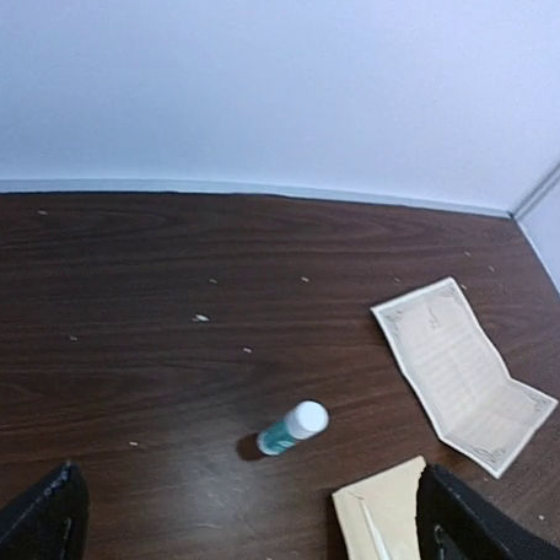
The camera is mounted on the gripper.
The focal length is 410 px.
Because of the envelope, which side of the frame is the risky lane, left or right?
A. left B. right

B

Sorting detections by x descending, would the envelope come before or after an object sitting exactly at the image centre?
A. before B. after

A

